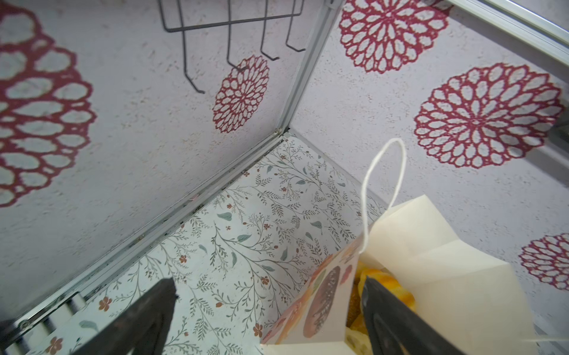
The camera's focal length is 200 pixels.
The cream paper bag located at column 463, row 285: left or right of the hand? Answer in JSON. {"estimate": "right"}
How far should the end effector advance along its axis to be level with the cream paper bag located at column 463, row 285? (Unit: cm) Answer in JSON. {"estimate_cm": 9.2}
